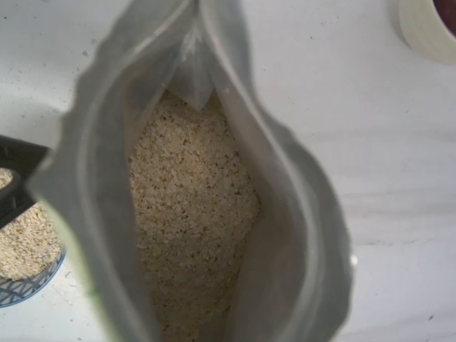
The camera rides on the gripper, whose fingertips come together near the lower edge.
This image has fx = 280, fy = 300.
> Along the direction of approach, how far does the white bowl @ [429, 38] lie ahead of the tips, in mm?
That'd be 196 mm.
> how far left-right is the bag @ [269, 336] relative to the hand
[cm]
That's 1.8 cm to the right.
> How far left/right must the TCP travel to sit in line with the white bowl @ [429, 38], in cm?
Should be 18.9 cm to the right.
